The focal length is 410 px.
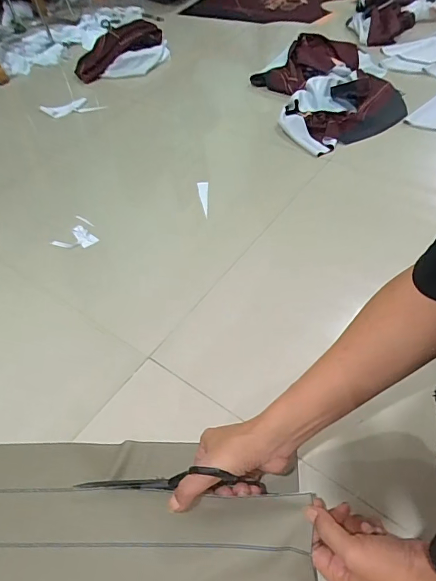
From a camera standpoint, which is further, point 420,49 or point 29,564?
point 420,49

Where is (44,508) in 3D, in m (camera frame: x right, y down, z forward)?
(-0.218, 0.274, 0.515)

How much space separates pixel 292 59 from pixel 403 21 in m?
0.487

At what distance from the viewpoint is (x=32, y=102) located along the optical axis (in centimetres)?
125.9

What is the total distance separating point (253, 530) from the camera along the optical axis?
461 mm

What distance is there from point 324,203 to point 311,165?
20.4 centimetres

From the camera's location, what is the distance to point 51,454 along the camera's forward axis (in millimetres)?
559

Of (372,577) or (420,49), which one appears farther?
(420,49)

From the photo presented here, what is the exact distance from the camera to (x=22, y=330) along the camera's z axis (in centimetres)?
68.9

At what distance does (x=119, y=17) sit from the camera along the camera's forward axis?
132.8 centimetres

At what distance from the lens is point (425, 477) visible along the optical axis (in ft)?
1.614

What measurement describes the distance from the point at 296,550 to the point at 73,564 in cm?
25.8

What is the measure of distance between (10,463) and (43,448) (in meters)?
0.043

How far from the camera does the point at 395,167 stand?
85.6 centimetres

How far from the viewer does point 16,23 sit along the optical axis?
141.0 cm

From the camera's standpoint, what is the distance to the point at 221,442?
454 millimetres

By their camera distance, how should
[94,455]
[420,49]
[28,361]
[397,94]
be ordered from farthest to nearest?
1. [420,49]
2. [397,94]
3. [28,361]
4. [94,455]

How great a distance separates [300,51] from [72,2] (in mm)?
891

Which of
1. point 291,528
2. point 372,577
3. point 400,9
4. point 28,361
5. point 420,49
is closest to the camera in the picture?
point 372,577

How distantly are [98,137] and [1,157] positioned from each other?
31.9 centimetres

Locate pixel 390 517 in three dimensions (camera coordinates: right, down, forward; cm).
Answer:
(20.0, 26.4, 47.7)

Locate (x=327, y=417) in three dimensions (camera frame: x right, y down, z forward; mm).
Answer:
(117, 137, 441)

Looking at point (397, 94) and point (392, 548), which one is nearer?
point (392, 548)
